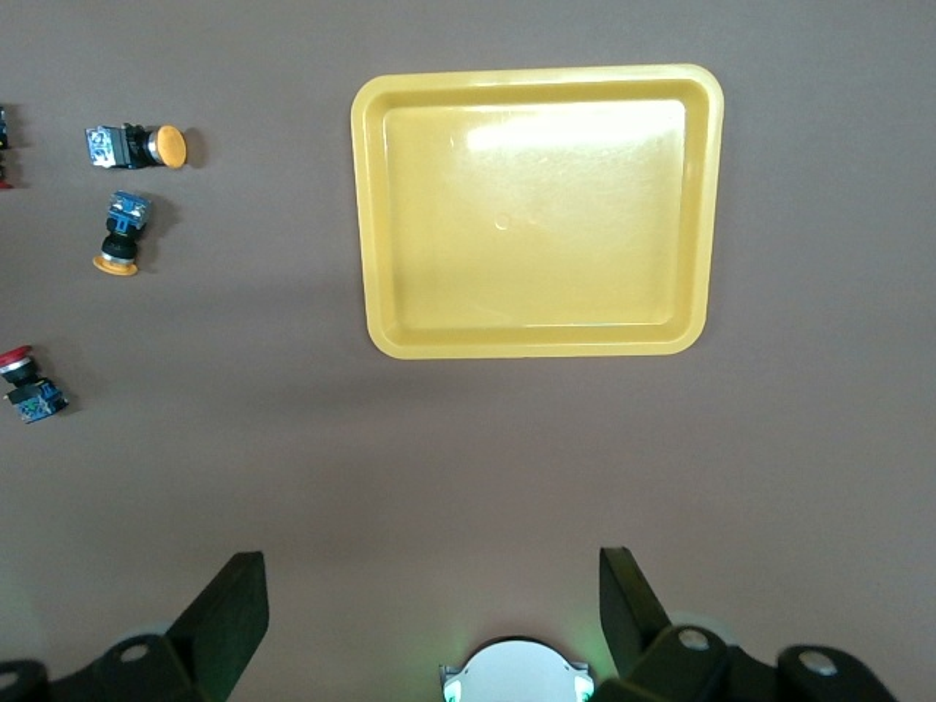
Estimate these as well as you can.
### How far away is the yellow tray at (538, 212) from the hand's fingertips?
17.5 inches

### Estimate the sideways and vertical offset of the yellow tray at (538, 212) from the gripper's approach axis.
right by 3.2 inches, up by 5.9 inches

